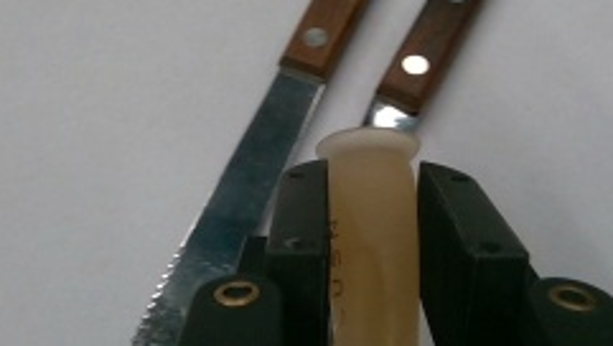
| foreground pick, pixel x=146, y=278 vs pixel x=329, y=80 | pixel x=146, y=278 |
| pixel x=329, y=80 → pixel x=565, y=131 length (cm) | 6.2 |
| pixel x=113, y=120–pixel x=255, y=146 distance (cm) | 4.0 |
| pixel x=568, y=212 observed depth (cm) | 13.0 |
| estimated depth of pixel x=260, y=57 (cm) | 15.3 |
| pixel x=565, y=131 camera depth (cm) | 13.9 |
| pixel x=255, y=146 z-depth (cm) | 13.7 |
